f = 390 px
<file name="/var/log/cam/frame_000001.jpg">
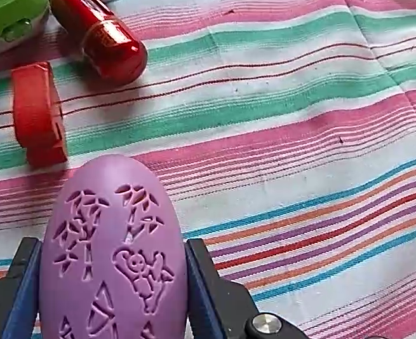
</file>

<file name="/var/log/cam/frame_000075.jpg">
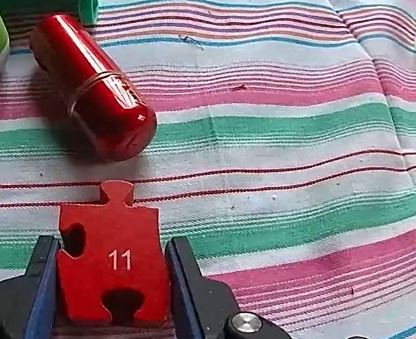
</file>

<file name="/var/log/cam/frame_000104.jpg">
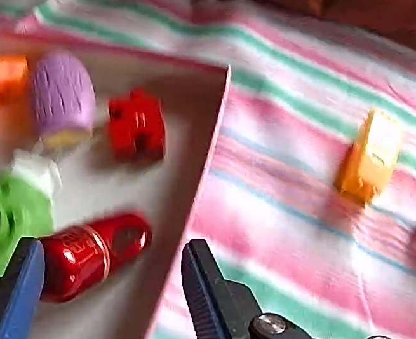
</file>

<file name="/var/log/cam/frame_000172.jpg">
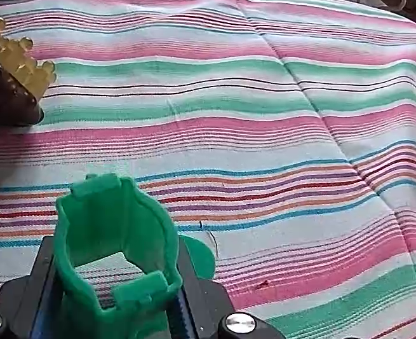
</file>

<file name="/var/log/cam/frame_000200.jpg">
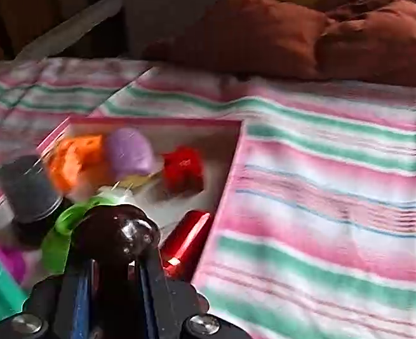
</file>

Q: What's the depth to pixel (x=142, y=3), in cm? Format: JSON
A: {"estimate_cm": 105.1}
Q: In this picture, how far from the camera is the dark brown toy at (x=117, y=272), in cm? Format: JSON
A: {"estimate_cm": 10.0}
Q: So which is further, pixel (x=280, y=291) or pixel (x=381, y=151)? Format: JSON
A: {"estimate": "pixel (x=381, y=151)"}
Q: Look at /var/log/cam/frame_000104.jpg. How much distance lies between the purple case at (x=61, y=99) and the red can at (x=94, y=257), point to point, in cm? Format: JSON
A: {"estimate_cm": 10.4}
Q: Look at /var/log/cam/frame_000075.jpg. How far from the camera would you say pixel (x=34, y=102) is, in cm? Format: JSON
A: {"estimate_cm": 14.8}
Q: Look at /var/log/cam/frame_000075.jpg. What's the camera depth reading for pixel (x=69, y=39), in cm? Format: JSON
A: {"estimate_cm": 13.7}
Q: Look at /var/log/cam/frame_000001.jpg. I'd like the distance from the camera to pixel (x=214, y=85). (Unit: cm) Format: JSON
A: {"estimate_cm": 18.6}
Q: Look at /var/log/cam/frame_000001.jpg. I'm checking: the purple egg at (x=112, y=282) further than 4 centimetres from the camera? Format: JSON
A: {"estimate": true}
